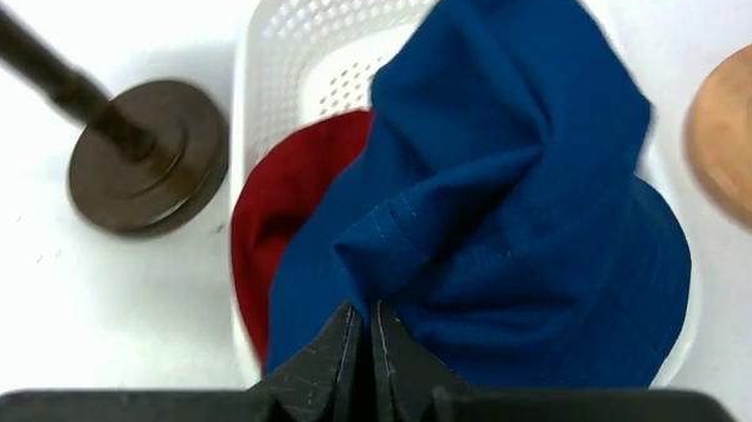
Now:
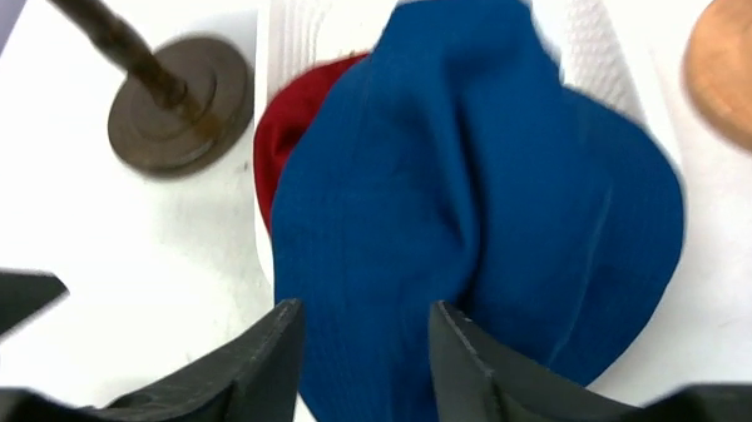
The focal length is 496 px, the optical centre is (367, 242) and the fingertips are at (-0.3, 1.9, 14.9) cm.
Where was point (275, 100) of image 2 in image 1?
[252, 176]
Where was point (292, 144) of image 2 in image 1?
[281, 240]
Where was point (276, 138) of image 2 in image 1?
[255, 229]
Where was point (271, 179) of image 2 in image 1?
[254, 286]
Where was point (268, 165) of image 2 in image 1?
[248, 267]
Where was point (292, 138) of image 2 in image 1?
[277, 228]
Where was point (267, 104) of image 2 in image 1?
[244, 176]
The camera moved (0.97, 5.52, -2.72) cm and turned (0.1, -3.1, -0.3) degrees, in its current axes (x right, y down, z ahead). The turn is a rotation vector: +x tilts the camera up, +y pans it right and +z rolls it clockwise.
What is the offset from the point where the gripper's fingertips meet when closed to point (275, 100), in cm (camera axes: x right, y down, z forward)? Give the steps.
In image 1: (252, 176)
Lens distortion: small
Without the rotation = (252, 176) rotated by (-0.1, 3.1, 0.3) degrees = (280, 177)
Disparity in y = 177 - 100 = 77 px
Pixels from centre = 177 - 242 = -65 px
Depth = (focal length * move down - pixels from centre * move ahead) / disparity = (496 * 5.52 - (-65) * (-2.72)) / 77 = (2737.92 - 176.8) / 77 = 2561.12 / 77 = 33.3 cm
Right of the camera = (x - centre x) * depth / focal length = (275 - 367) * 33.3 / 496 = -6.2 cm
Down from the camera = (y - centre y) * depth / focal length = (100 - 242) * 33.3 / 496 = -9.5 cm
From the fingertips = (right, down, depth) - fingertips = (-6.2, -9.5, 33.3) - (-0.3, 1.9, 14.9) = (-5.9, -11.4, 18.4) cm
Is that point where the fingertips would close? no
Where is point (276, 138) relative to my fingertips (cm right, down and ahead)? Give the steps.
In image 1: (255, 229)
Lens distortion: small
Without the rotation = (255, 229) rotated by (-0.1, 3.1, 0.3) degrees = (283, 229)
Disparity in y = 229 - 138 = 91 px
Pixels from centre = 229 - 242 = -13 px
Depth = (focal length * move down - pixels from centre * move ahead) / disparity = (496 * 5.52 - (-13) * (-2.72)) / 91 = (2737.92 - 35.36) / 91 = 2702.56 / 91 = 29.7 cm
Right of the camera = (x - centre x) * depth / focal length = (276 - 367) * 29.7 / 496 = -5.4 cm
Down from the camera = (y - centre y) * depth / focal length = (138 - 242) * 29.7 / 496 = -6.2 cm
From the fingertips = (right, down, depth) - fingertips = (-5.4, -6.2, 29.7) - (-0.3, 1.9, 14.9) = (-5.1, -8.1, 14.8) cm
Is that point where the fingertips would close? no
